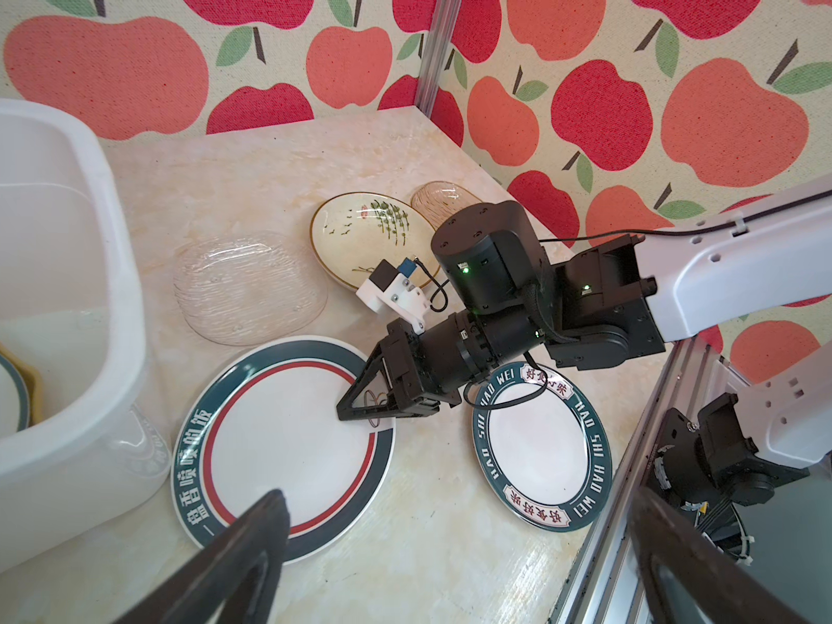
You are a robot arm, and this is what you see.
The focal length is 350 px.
[request] Is the white plastic bin at (x=52, y=269) to the gripper's left or to its right? Reply in plain English.
[reply] Left.
[request] How much further along its pointing direction must the tool tip go to reach the level of the white plastic bin at (x=52, y=269) (centimeters)? Reply in plain English.
[reply] 21 cm.
